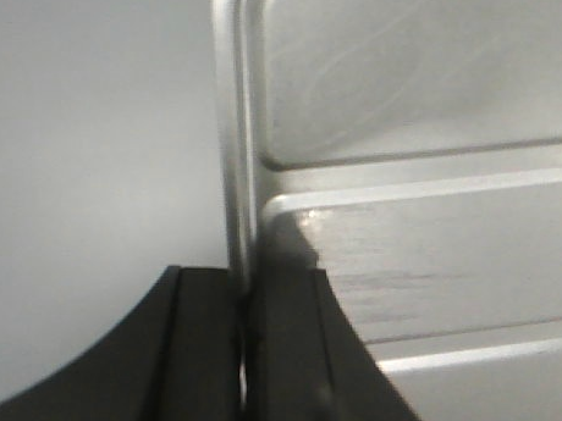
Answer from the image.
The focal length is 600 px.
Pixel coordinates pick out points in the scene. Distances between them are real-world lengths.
Operator: Let me check the distance from point (385, 317) to point (292, 129). Reply in plain English.
Robot: The actual distance between point (385, 317) and point (292, 129) is close to 5.3 cm.
Operator: Need depth of the silver tray at pixel (442, 158) from the camera. Reply in plain English.
Robot: Looking through the camera, the silver tray at pixel (442, 158) is about 12.8 cm away.
Operator: Which one is closer to the lens, point (103, 380) or point (292, 129), in this image? Reply in plain English.
Robot: In this photo, of point (103, 380) and point (292, 129), the one closer to the camera is point (103, 380).
Operator: What's the distance to point (385, 160) from the camera position? Reply in plain English.
Robot: Point (385, 160) lies at roughly 12.4 cm from the camera.
Operator: Depth reading at point (442, 27)? Reply in plain English.
Robot: The camera is separated from point (442, 27) by 11.6 cm.
Operator: From where this photo was taken, how far away is point (385, 317)? Reply in plain English.
Robot: Looking through the camera, point (385, 317) is about 14.4 cm away.
Operator: the depth at point (143, 320)? Reply in plain English.
Robot: In this image, the depth of point (143, 320) is roughly 9.3 cm.
